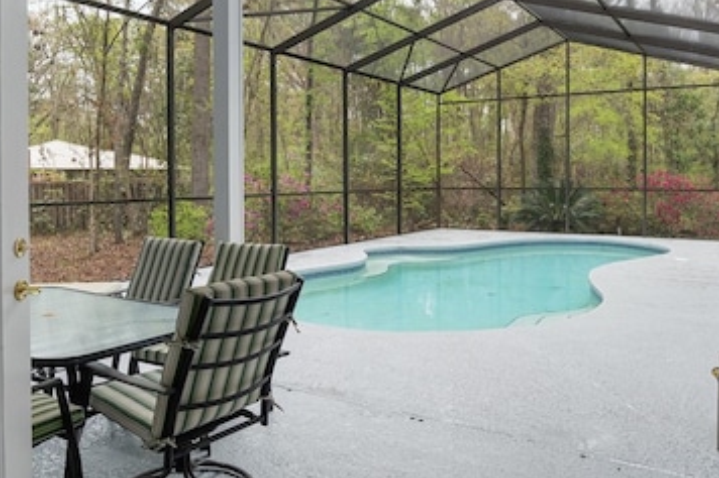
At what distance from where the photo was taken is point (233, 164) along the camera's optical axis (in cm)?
452

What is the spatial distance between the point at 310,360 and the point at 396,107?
30.1 ft

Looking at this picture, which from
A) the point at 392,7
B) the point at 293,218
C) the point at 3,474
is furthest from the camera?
the point at 293,218

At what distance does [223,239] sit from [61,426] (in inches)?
84.0

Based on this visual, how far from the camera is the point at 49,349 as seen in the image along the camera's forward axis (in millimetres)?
2526

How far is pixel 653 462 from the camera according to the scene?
283cm

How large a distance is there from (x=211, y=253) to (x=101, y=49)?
3.74 meters

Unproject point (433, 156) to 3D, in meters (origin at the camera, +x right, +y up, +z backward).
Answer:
(1.59, 1.78, -13.92)

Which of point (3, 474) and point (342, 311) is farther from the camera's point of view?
point (342, 311)

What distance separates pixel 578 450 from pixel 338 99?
33.3 ft

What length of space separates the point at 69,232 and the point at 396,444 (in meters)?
8.34

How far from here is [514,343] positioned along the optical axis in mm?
4835

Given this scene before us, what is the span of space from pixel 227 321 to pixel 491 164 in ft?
39.9

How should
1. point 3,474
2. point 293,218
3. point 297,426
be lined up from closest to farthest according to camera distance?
point 3,474 < point 297,426 < point 293,218

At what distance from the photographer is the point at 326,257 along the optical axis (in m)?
9.78

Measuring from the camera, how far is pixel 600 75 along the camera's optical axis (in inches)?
503

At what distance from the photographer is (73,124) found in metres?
10.5

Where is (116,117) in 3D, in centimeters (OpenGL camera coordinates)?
(-392, 199, -1087)

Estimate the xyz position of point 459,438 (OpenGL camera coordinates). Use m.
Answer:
(0.48, -0.93, -3.16)

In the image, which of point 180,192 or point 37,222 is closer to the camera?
point 37,222

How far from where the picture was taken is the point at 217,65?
4499mm

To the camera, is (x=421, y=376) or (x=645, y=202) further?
(x=645, y=202)

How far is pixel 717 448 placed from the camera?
2919mm
